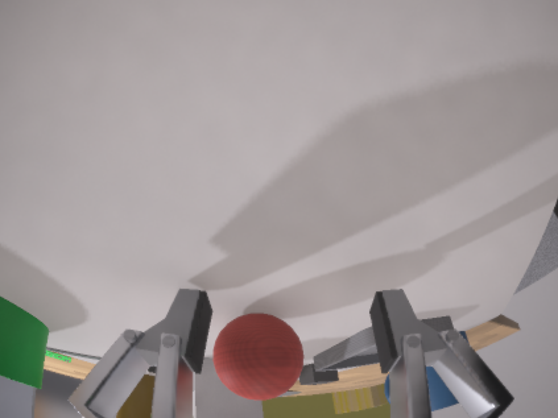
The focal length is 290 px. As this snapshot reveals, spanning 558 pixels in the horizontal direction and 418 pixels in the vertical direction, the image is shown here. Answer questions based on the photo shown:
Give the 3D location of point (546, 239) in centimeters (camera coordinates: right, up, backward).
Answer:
(230.6, -27.8, -177.7)

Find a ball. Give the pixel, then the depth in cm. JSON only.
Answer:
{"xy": [257, 356], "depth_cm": 10.8}

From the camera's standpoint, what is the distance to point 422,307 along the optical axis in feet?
0.561

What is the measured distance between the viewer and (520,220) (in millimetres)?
99

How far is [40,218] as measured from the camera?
0.071 m

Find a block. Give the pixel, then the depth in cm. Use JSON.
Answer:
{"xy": [315, 377], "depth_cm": 27.2}

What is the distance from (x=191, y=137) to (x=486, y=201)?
0.095 m

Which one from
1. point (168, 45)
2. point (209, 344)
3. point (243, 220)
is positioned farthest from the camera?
point (209, 344)

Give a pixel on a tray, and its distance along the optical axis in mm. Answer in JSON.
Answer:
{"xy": [360, 344], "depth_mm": 187}

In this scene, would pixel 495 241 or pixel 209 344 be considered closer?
pixel 495 241

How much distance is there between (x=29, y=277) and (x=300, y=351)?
0.431 feet

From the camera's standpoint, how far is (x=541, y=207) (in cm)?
9.4

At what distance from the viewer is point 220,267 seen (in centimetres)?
9.9

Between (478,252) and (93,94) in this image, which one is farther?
(478,252)

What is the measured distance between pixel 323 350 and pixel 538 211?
7.70 inches

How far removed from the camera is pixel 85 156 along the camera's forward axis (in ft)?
0.188

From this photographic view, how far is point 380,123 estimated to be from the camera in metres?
0.058

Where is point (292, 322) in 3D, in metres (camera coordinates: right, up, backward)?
(0.007, -0.063, -0.155)

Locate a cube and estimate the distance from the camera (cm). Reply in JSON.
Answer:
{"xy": [219, 398], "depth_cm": 19.8}

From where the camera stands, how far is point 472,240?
0.348 ft

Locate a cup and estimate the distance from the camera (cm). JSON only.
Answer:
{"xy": [137, 410], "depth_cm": 26.8}

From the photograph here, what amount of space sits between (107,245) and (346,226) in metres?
0.077
